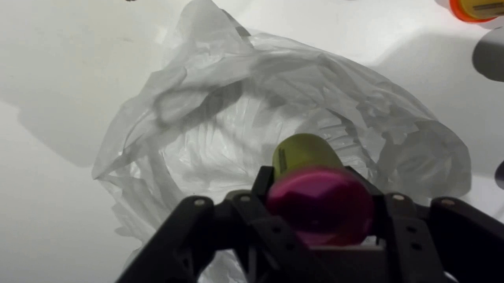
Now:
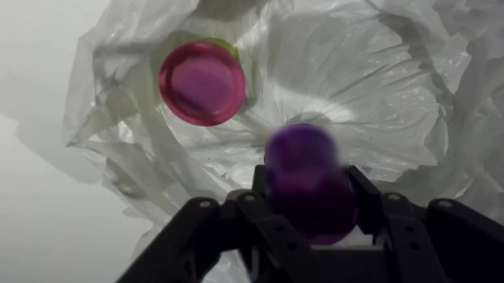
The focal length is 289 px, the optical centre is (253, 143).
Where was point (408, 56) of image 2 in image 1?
[346, 133]
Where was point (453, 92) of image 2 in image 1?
[375, 161]
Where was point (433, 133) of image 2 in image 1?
hidden
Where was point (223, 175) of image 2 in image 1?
hidden
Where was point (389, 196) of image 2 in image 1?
on the gripper
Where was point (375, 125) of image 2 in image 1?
hidden
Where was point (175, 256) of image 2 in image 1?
on the gripper
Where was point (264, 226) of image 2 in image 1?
on the gripper
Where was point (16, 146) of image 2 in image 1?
[38, 166]
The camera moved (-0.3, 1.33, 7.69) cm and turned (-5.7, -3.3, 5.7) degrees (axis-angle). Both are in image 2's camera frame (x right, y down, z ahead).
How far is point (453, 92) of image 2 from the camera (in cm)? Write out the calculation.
Same point in image 1: (375, 161)
Lens distortion: small
Without the rotation = (375, 161) rotated by (5.7, 3.3, -5.7) degrees = (395, 119)
Shift in x = 395 − 453 = -58 px
Pixels from centre = 395 − 253 = 142 px
Depth = (focal length × move right − pixels from centre × move ahead) / shift = (289 × (-0.3) − 142 × 7.69) / (-58) = (-86.7 − 1091.98) / (-58) = -1178.68 / (-58) = 20.3 cm
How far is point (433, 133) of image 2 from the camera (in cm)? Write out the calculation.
Same point in image 1: hidden, so can't triangulate
Depth by eye ≈ 22.2 cm
